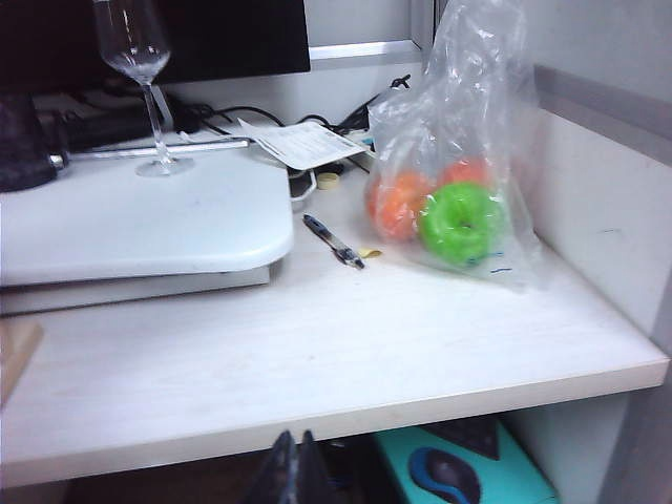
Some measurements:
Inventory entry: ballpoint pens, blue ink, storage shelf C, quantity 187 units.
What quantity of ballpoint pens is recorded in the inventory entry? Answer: The recorded quantity is 187 units.
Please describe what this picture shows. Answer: The picture shows a pale desk surface with assorted items resting on it, a dark screen towards the back, and an open space below containing a teal object.
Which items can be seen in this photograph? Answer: A wine glass, a white raised platform, a dark screen, cables, a sheet of paper, a pen, a clear plastic bag holding green and orange-red fruit, and a teal object are visible.
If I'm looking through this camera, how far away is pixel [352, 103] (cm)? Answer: 82.1
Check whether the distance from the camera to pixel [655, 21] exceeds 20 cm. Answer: yes
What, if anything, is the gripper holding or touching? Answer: The gripper does not appear to be holding or touching anything.
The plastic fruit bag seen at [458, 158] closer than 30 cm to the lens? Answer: no
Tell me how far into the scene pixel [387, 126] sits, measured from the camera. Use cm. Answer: 44.3
